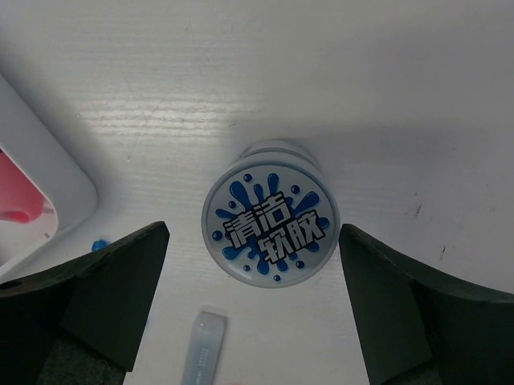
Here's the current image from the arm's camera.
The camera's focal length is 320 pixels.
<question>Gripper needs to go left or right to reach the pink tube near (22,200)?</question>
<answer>left</answer>
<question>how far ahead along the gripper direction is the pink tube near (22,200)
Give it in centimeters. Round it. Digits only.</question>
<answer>3</answer>
